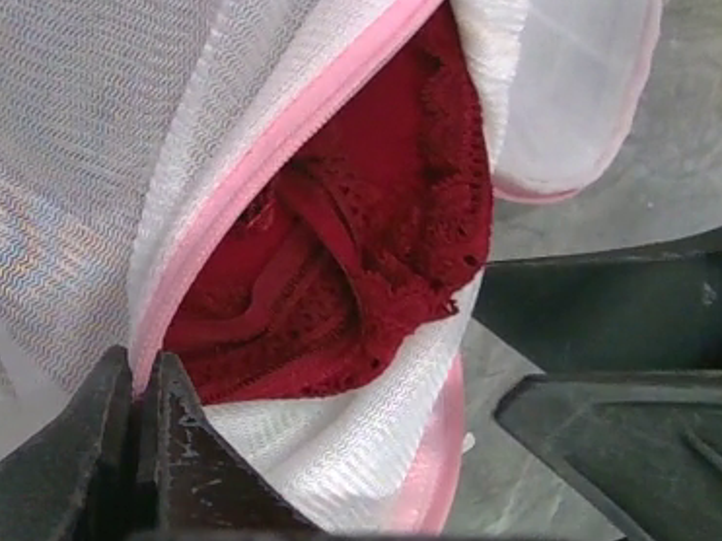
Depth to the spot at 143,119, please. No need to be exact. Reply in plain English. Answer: The depth of the spot at 143,119 is 15 cm.
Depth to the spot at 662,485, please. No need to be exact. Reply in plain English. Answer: The depth of the spot at 662,485 is 19 cm.
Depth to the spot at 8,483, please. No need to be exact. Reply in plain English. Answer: The depth of the spot at 8,483 is 8 cm.
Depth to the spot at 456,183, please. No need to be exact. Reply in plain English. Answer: The depth of the spot at 456,183 is 20 cm.
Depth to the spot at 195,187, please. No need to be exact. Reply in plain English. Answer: The depth of the spot at 195,187 is 14 cm.
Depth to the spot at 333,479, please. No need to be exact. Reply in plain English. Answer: The depth of the spot at 333,479 is 18 cm.
